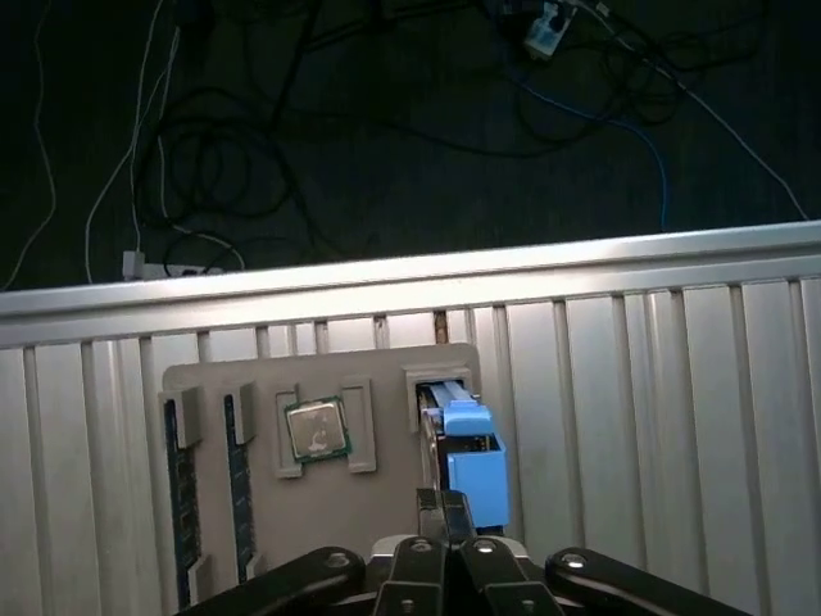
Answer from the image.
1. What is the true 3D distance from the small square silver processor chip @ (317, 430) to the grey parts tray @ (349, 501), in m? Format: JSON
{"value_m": 0.053}
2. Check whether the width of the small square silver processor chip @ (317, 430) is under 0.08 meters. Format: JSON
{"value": true}
